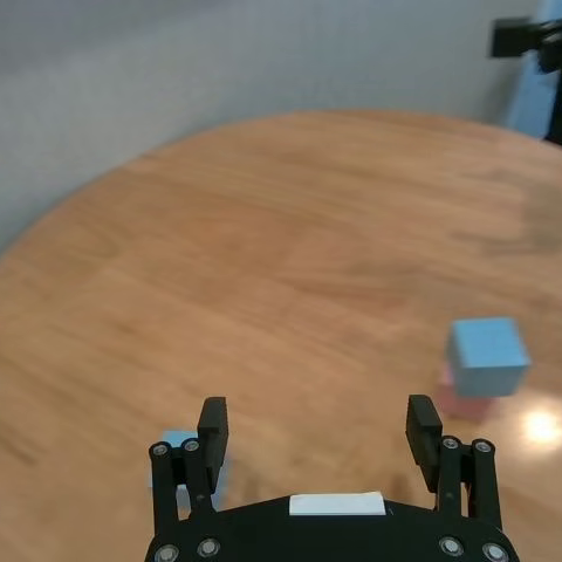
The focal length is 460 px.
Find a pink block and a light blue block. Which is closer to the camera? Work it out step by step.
Pink block: pixel (459, 406), depth: about 25.9 cm
Light blue block: pixel (487, 356), depth: about 22.6 cm
Depths: 22.6 < 25.9
Answer: light blue block
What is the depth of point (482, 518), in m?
0.12
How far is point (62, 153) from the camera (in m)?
0.45
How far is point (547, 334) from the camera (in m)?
0.30
